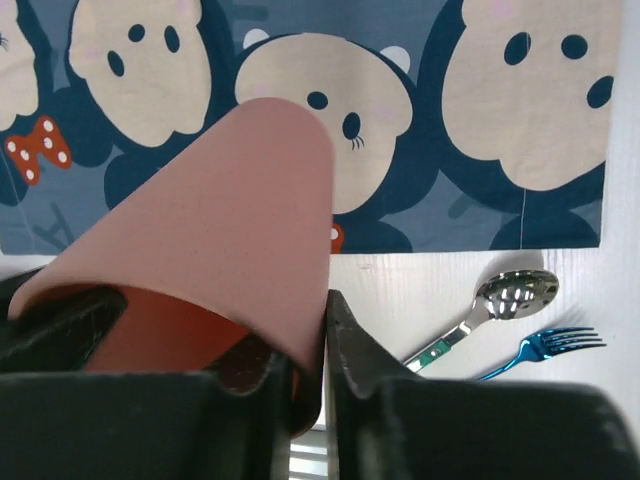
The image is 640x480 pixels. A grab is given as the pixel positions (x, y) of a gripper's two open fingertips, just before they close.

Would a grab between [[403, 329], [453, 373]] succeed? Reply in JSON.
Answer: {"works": true}

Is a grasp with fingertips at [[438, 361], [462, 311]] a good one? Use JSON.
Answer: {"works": false, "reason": "slips"}

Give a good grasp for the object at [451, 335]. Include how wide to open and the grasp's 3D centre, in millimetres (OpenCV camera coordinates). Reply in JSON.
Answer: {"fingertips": [[428, 327], [456, 356]], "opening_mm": 35, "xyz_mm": [103, 82, 327]}

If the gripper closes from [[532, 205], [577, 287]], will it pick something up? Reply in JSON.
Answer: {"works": false, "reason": "slips"}

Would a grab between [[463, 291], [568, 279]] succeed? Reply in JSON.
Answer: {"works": true}

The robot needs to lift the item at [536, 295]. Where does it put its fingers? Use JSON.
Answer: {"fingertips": [[486, 261], [524, 325]]}

